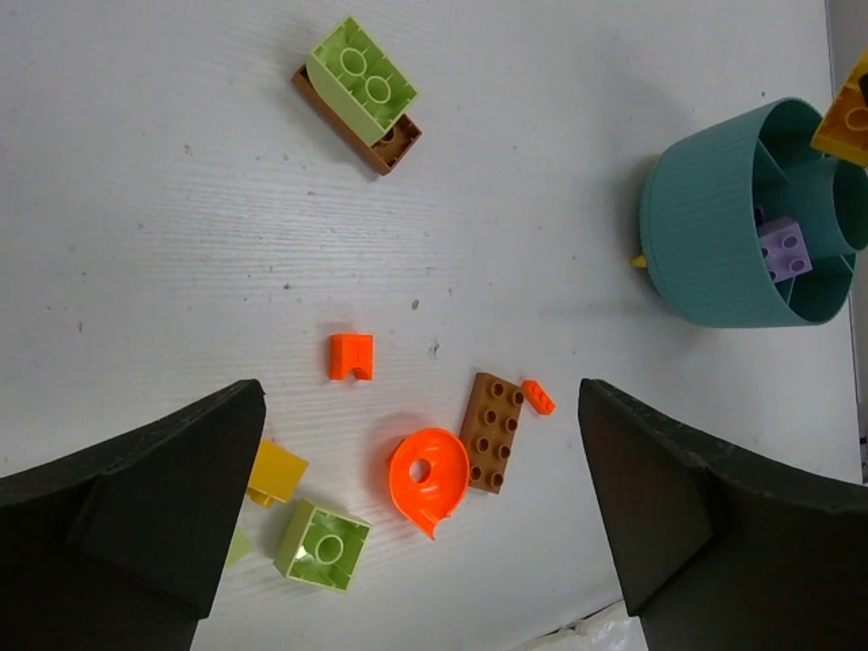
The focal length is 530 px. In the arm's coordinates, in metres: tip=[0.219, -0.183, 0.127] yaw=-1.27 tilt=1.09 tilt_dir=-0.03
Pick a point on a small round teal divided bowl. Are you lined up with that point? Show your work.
Small round teal divided bowl: at (727, 170)
Where the gripper would land if it went straight down: (290, 391)
Gap right in the image ≈ 0.235 m
Gap up in the image ≈ 0.132 m
Image right, in the arm's axes = (cos(yaw), sin(yaw)) = (cos(-1.27), sin(-1.27)) = (0.296, -0.955)
Image up, in the arm's axes = (-sin(yaw), cos(yaw)) = (0.955, 0.296)
Move = gap right × image right + gap up × image up = 0.235 × (0.296, -0.955) + 0.132 × (0.955, 0.296) = (0.196, -0.185) m
Goal = tip + move = (0.219, -0.183) + (0.196, -0.185) = (0.415, -0.368) m
Length of the move = √(0.196² + (-0.185)²) = 0.270 m
Lined up (within 0.02 m)? 0.270 ≥ 0.02, so no
